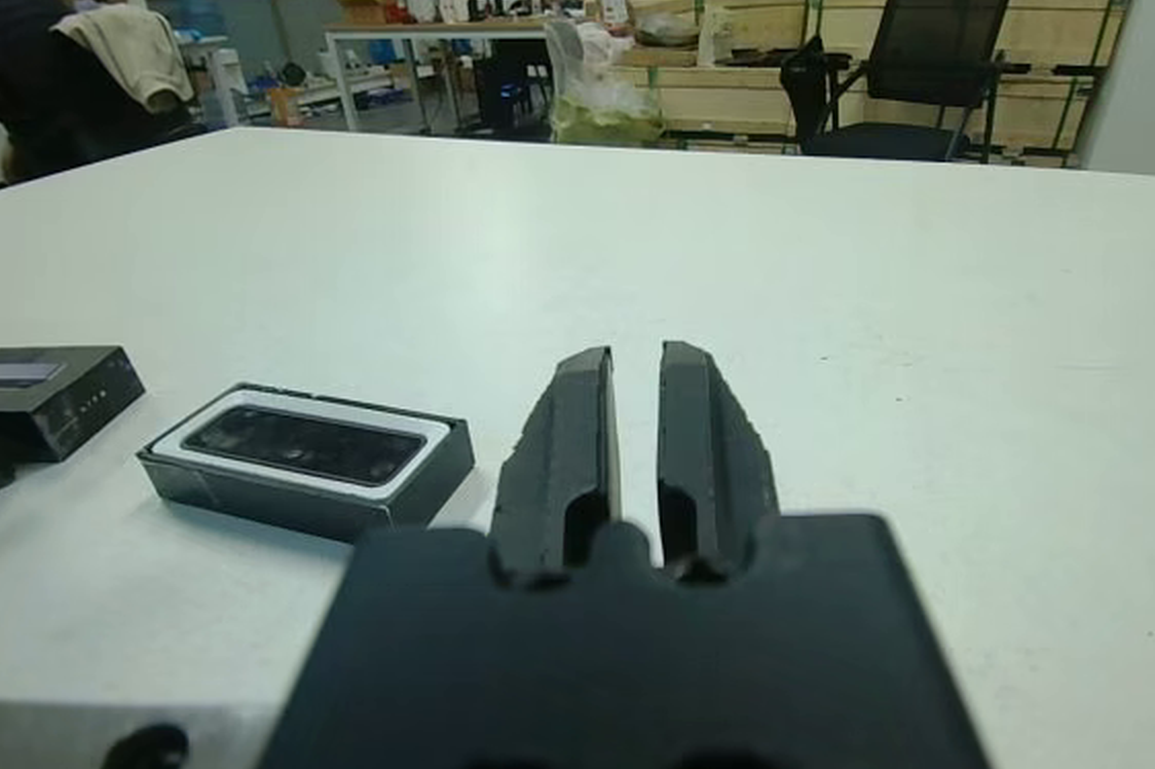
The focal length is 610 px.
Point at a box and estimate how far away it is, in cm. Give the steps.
Location: (198, 463)
Edges: (157, 439), (455, 489)
Apparent size = √((455 − 157)² + (489 − 439)²) = 302 px
True size ≈ 11.1 cm
Depth = focal length × true size ÷ apparent size = 610 × 11.1 ÷ 302 = 22.4 cm
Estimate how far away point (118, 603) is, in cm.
18.8
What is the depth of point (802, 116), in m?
2.250
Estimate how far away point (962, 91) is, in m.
2.122
